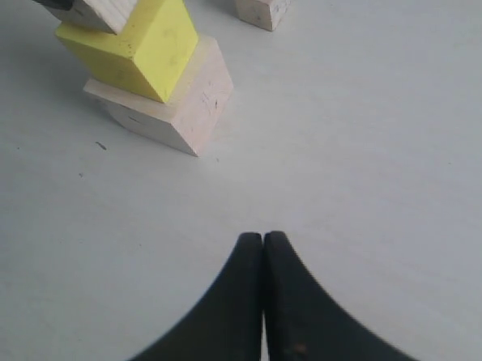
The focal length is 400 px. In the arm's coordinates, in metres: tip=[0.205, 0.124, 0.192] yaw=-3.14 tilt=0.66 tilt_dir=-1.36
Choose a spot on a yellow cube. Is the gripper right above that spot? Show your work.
Yellow cube: at (142, 61)
Where the gripper would land: (295, 267)
Gap right in the picture: about -0.089 m
Gap up in the picture: about 0.124 m
Picture right, in the arm's axes = (cos(yaw), sin(yaw)) = (cos(-3.14), sin(-3.14)) = (-1.000, -0.002)
Picture up, in the arm's axes = (-sin(yaw), cos(yaw)) = (0.002, -1.000)
Move = gap right * picture right + gap up * picture up = -0.089 * (-1.000, -0.002) + 0.124 * (0.002, -1.000) = (0.089, -0.124) m
Target = tip + move = (0.205, 0.124) + (0.089, -0.124) = (0.294, 0.000) m
Length of the move = sqrt(0.089^2 + (-0.124)^2) = 0.153 m
Lined up (within 0.02 m)? 0.153 >= 0.02, so no
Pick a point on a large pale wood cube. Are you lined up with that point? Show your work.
Large pale wood cube: at (182, 122)
Where the gripper would land: (295, 267)
Gap right in the picture: about -0.084 m
Gap up in the picture: about 0.107 m
Picture right, in the arm's axes = (cos(yaw), sin(yaw)) = (cos(-3.14), sin(-3.14)) = (-1.000, -0.002)
Picture up, in the arm's axes = (-sin(yaw), cos(yaw)) = (0.002, -1.000)
Move = gap right * picture right + gap up * picture up = -0.084 * (-1.000, -0.002) + 0.107 * (0.002, -1.000) = (0.084, -0.107) m
Target = tip + move = (0.205, 0.124) + (0.084, -0.107) = (0.289, 0.017) m
Length of the move = sqrt(0.084^2 + (-0.107)^2) = 0.136 m
Lined up (within 0.02 m)? 0.136 >= 0.02, so no
